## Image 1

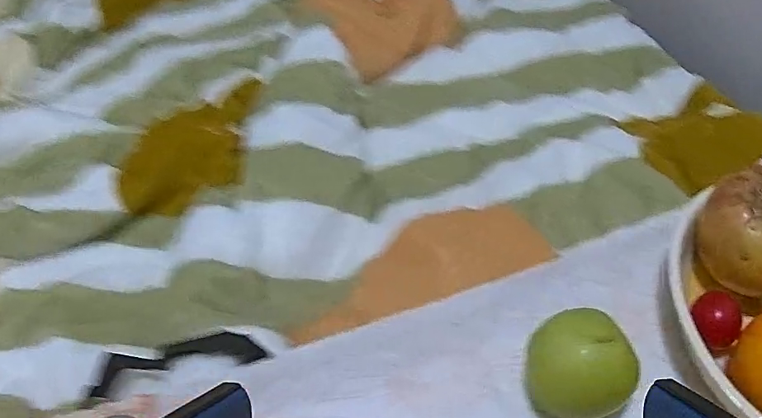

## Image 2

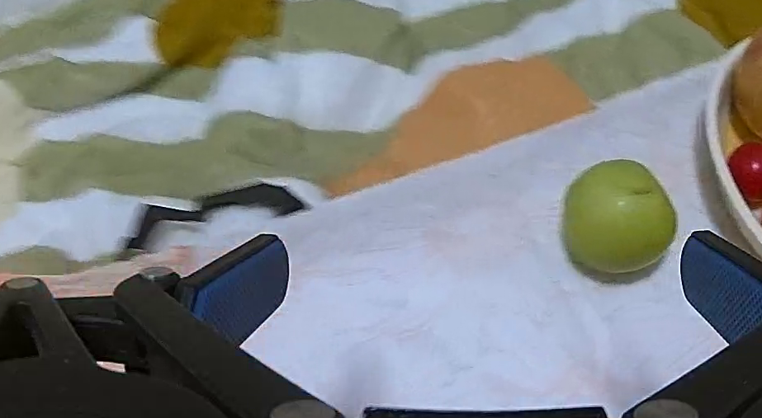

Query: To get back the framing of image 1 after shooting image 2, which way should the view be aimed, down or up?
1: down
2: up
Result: 2
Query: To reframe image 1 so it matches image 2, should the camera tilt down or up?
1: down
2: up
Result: 1
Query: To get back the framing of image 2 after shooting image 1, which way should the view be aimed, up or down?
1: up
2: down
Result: 2
